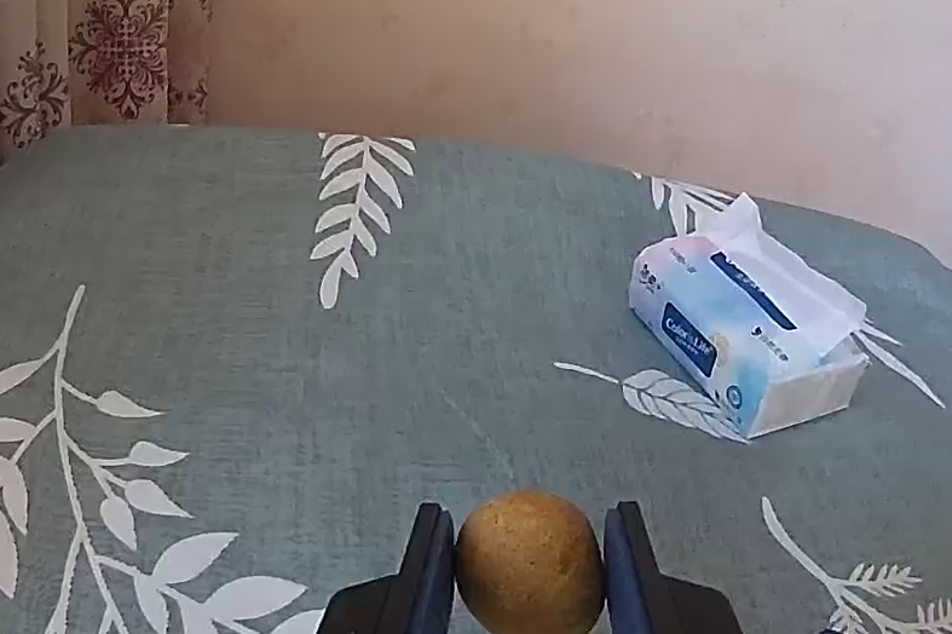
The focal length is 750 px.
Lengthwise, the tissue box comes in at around 5.5 inches.
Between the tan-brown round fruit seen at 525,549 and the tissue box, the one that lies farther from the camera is the tissue box.
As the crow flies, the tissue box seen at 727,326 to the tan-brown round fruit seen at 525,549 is 11.8 inches.
